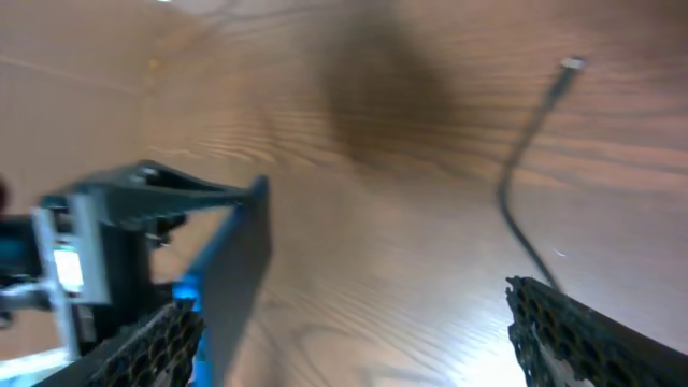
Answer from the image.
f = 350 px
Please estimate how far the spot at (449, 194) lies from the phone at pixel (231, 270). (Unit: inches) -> 8.1 inches
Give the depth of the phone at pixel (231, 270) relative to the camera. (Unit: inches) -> 7.6 inches
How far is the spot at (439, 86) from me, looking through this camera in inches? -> 13.0 inches
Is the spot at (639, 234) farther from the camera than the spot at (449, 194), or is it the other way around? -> The spot at (449, 194)
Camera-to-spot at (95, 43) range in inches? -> 28.6 inches
